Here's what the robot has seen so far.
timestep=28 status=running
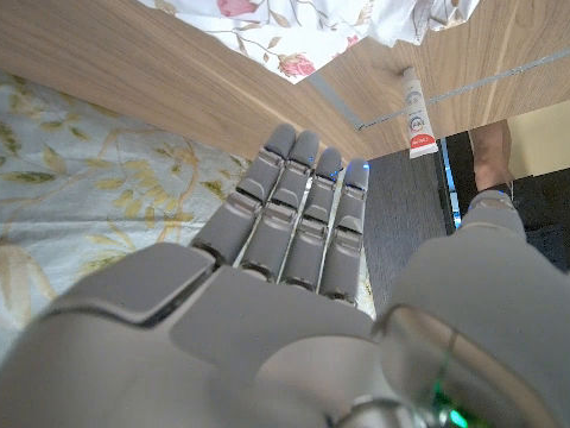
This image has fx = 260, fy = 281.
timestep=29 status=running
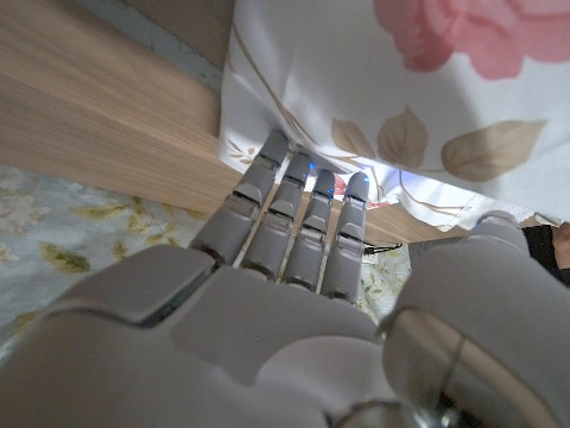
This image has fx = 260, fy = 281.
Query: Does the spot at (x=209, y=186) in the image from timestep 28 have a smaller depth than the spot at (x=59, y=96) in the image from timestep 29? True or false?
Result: False
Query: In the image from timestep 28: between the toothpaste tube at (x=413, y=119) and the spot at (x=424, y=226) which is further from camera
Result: The spot at (x=424, y=226)
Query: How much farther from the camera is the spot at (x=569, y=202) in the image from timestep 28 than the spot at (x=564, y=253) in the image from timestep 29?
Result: 390 millimeters
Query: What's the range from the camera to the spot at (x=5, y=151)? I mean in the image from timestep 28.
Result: Approximately 318 millimeters
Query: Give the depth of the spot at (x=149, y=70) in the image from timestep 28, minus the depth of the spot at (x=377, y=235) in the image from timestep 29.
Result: -270 millimeters
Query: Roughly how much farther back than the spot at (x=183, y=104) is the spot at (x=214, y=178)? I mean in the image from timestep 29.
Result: Approximately 122 millimeters
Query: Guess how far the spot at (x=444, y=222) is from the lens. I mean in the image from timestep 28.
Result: Approximately 1666 millimeters
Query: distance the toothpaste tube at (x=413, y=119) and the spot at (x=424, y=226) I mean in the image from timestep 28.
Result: Approximately 1561 millimeters
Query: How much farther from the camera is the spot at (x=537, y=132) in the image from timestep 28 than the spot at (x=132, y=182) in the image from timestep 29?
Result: 1019 millimeters
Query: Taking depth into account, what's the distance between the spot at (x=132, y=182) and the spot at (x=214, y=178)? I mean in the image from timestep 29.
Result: Approximately 99 millimeters
